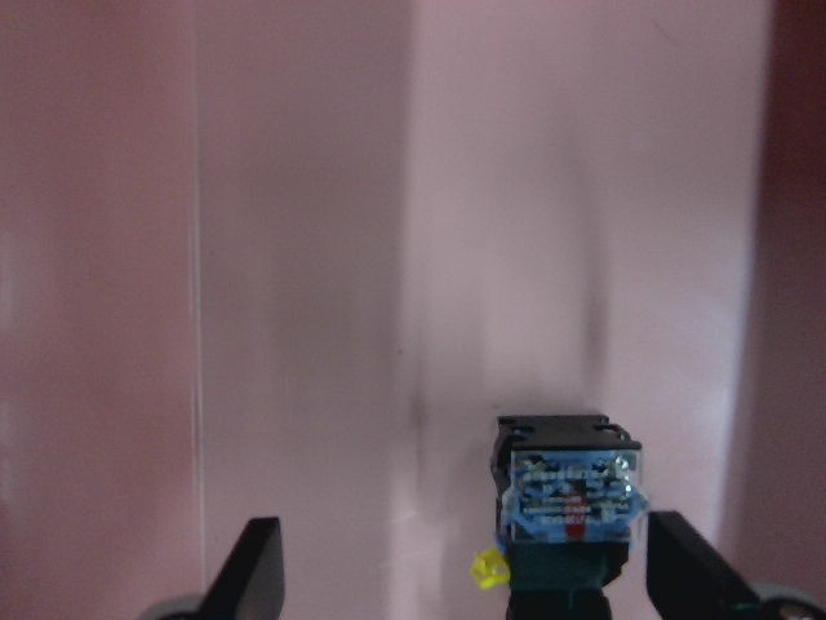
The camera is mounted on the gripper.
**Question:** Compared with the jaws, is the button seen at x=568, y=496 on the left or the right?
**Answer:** right

